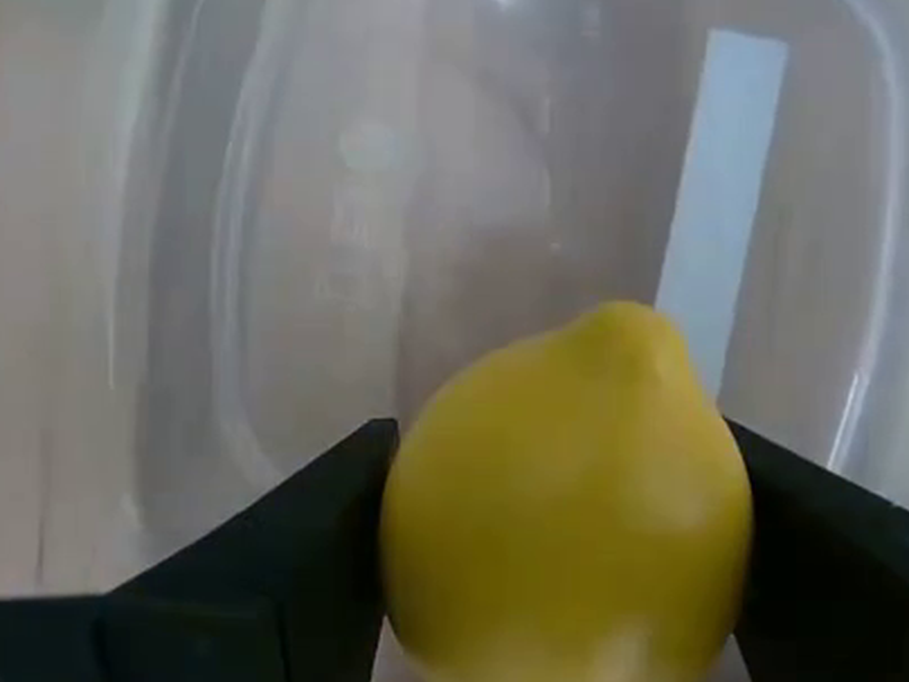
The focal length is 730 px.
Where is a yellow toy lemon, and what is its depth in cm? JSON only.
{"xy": [568, 512], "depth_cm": 7.5}
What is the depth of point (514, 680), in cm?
7.7
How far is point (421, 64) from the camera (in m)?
0.119
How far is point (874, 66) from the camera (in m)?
0.116
